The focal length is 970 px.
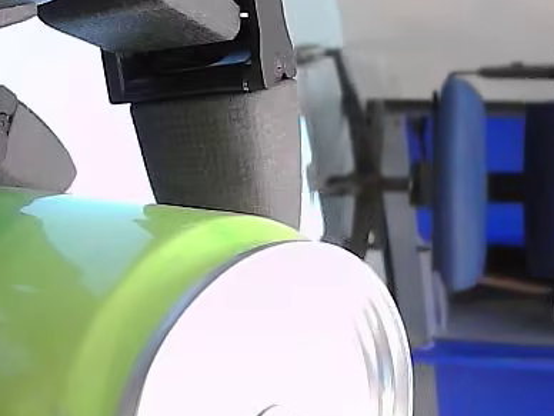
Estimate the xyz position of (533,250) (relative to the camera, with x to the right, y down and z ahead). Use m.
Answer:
(0.624, 0.096, 2.255)

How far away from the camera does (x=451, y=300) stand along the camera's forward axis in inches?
121.17

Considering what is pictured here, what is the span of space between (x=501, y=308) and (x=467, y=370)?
22.7cm

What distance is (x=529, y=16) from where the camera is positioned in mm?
2229

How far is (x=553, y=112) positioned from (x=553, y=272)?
14.88 inches

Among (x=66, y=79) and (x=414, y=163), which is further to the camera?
(x=414, y=163)

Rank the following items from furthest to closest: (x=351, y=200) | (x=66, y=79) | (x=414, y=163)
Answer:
(x=351, y=200) → (x=414, y=163) → (x=66, y=79)

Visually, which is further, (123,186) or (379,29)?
(379,29)

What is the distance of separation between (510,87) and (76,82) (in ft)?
7.07

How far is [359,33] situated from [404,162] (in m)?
0.34

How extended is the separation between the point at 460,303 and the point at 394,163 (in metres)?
0.81

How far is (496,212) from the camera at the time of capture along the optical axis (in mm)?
2698

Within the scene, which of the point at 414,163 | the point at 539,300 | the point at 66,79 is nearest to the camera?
the point at 66,79

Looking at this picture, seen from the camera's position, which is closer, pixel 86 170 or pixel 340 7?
pixel 86 170

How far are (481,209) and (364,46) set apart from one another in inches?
22.96

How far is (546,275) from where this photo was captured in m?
2.23

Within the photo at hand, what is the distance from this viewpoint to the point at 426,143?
2.08 m

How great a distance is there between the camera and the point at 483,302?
303.5 centimetres

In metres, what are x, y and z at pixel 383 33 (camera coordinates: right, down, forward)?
(0.274, -0.441, 2.395)

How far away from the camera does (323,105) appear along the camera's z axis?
231.3cm

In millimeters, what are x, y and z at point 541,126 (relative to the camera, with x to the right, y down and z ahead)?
(629, -197, 2181)

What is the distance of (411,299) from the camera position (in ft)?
9.61

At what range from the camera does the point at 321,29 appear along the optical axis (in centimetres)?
229.6
